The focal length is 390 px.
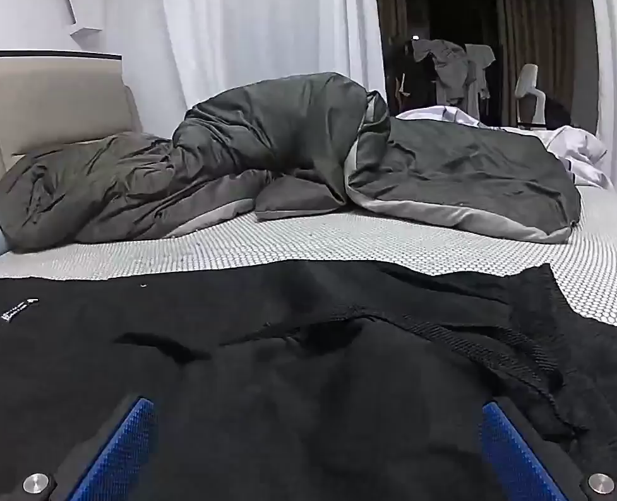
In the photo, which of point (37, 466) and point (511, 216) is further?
point (511, 216)

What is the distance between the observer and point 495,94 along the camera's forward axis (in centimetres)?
316.4

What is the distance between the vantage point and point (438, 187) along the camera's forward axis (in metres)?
0.697

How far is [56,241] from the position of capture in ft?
2.501

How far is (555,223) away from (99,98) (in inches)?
78.47

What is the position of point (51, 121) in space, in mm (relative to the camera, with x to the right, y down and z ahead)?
(-1118, -597, 1382)

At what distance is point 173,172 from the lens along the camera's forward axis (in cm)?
77.6

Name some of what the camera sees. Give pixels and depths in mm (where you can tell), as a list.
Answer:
- waistband (521,356)
- grey duvet (300,154): 859 mm

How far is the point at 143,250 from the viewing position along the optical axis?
2.138 ft

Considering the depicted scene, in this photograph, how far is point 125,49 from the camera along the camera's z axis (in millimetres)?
2000

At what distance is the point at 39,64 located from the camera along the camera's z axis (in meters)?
1.308

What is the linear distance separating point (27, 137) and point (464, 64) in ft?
10.281

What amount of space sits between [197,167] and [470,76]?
294.7 cm

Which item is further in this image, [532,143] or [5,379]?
[532,143]

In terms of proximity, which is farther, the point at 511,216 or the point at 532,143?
the point at 532,143

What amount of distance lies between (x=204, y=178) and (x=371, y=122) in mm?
377

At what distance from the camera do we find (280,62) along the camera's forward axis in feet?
6.180

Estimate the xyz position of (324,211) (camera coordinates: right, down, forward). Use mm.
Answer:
(31, -77, 769)
